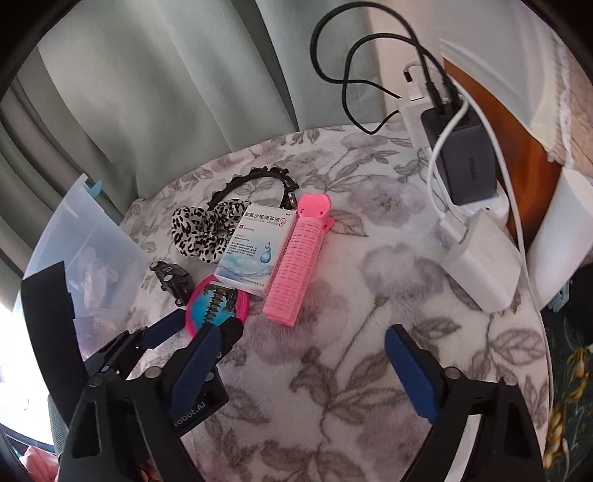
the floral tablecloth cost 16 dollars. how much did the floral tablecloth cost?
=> the floral tablecloth cost 16 dollars.
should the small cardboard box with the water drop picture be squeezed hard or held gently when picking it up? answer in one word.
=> gently
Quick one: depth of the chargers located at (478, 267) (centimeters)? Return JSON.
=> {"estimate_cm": 10.2}
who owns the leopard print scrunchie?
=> i can't tell from the photo who owns it.
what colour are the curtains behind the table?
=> the curtains are a greyish green.
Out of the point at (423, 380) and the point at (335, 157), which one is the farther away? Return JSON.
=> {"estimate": "point at (335, 157)"}
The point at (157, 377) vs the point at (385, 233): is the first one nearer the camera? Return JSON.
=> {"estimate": true}
